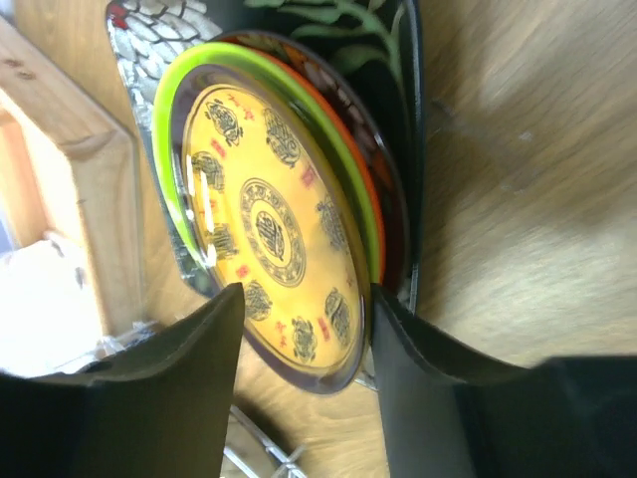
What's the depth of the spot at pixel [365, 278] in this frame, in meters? 0.138
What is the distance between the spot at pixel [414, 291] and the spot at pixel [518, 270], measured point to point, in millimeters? 43
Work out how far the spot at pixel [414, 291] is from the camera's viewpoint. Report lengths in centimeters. 16.7
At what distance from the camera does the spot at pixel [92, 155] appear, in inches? 11.4
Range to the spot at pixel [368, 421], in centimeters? 27.9
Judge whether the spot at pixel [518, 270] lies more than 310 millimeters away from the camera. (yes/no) No.
